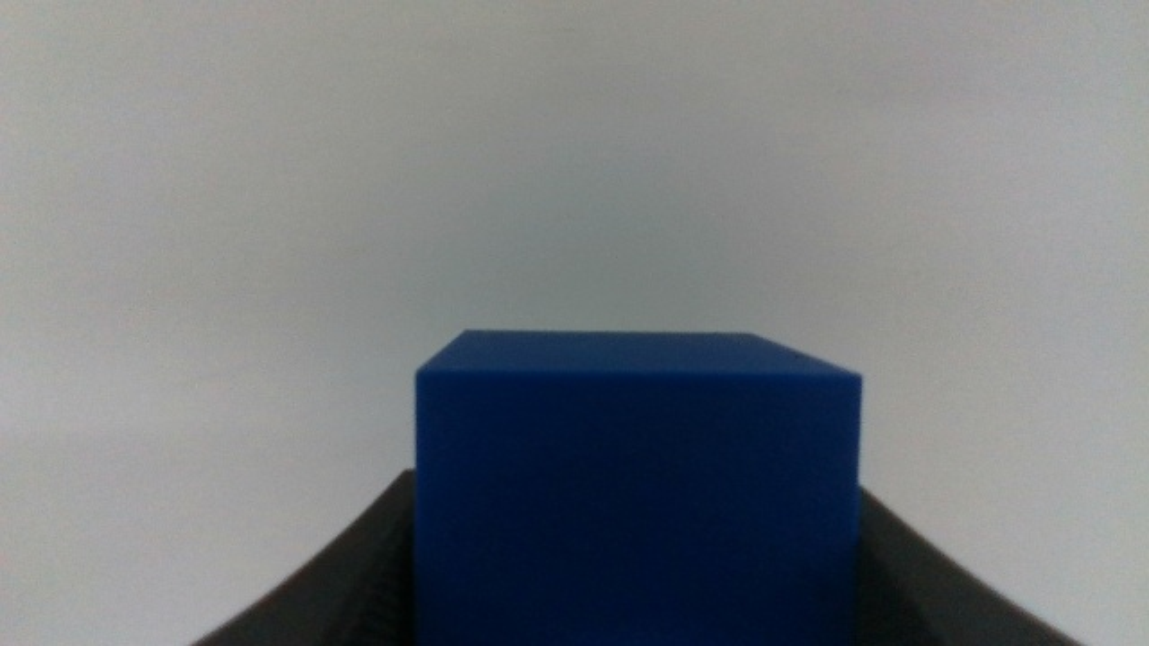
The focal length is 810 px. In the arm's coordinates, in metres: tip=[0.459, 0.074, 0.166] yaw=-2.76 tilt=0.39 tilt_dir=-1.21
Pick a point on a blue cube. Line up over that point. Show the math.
Blue cube: pixel (640, 485)
Spot straight below the gripper: (620, 537)
Gap right in the picture ≈ 0.002 m
Gap up in the picture ≈ 0.009 m
Picture right, in the arm's axes = (cos(yaw), sin(yaw)) = (cos(-2.76), sin(-2.76)) = (-0.928, -0.372)
Picture up, in the arm's axes = (-sin(yaw), cos(yaw)) = (0.372, -0.928)
Move = gap right × picture right + gap up × picture up = 0.002 × (-0.928, -0.372) + 0.009 × (0.372, -0.928) = (0.001, -0.009) m
Goal = tip + move = (0.459, 0.074) + (0.001, -0.009) = (0.460, 0.065) m
Length of the move = √(0.001² + (-0.009)²) = 0.009 m
Already lined up (within 0.02 m)? 0.009 < 0.02, so yes
